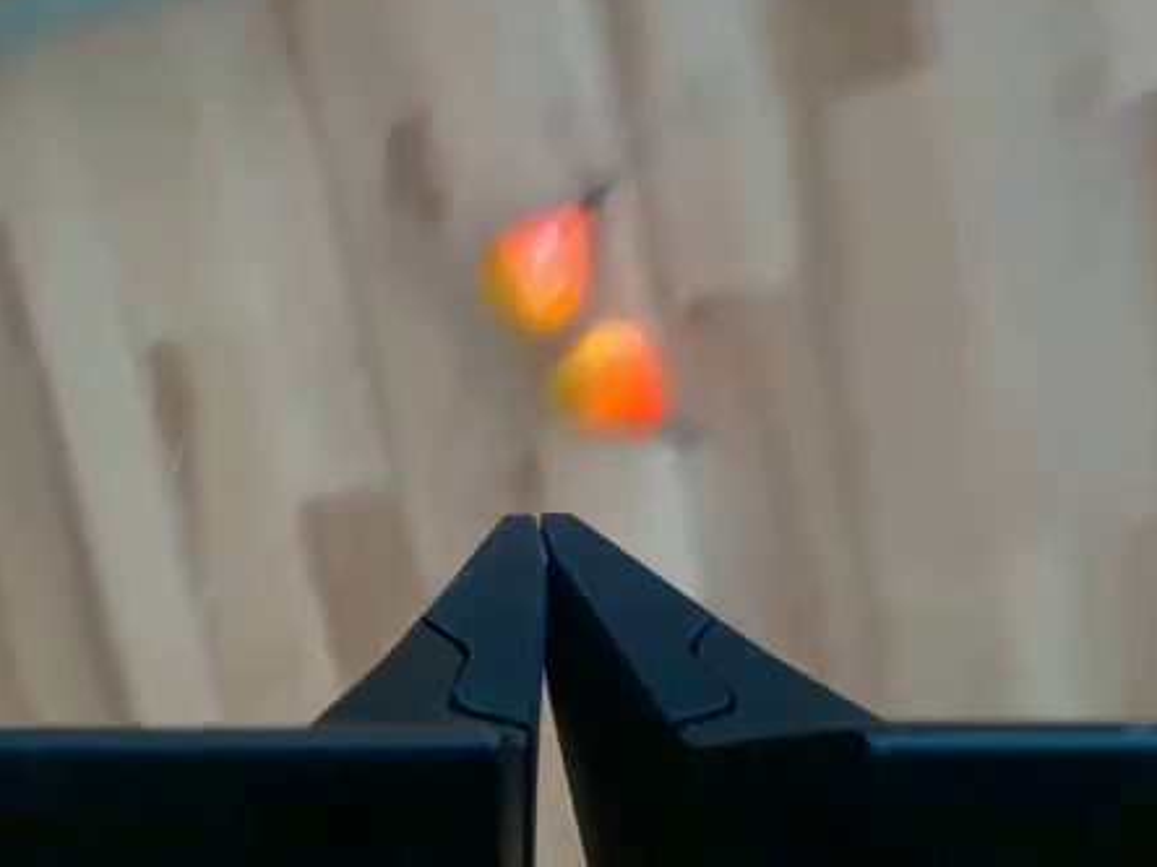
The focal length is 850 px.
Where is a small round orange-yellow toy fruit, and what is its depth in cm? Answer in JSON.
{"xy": [613, 389], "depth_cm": 23.8}
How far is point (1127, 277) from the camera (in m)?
0.226
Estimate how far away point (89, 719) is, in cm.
33.0
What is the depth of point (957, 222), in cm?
23.3
